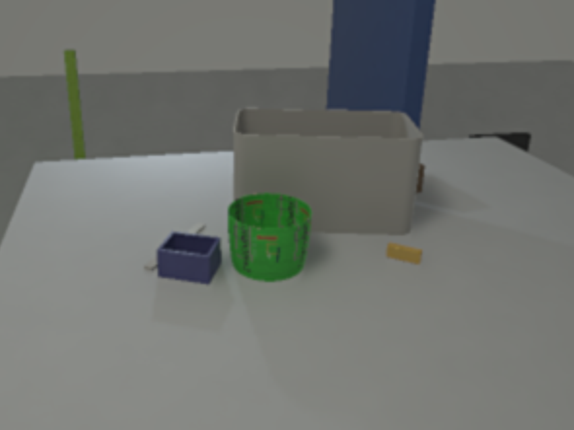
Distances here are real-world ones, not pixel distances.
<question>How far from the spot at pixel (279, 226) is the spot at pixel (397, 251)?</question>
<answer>18.3 cm</answer>
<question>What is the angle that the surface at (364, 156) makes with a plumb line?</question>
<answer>0 deg</answer>
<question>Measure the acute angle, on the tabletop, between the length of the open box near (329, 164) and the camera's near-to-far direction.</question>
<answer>88 deg</answer>
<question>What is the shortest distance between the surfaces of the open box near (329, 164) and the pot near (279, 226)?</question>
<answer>3.9 cm</answer>
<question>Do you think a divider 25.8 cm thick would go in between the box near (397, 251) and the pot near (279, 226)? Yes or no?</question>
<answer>no</answer>
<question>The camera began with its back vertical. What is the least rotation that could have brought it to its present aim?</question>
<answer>26 deg</answer>
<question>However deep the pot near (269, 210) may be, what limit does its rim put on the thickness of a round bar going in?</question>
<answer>11.8 cm</answer>
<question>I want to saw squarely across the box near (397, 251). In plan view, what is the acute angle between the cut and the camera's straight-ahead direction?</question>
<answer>23 deg</answer>
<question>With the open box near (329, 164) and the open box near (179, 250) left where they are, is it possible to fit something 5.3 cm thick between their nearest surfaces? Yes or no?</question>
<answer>yes</answer>
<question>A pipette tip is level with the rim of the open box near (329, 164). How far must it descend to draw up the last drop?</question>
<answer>16.4 cm</answer>
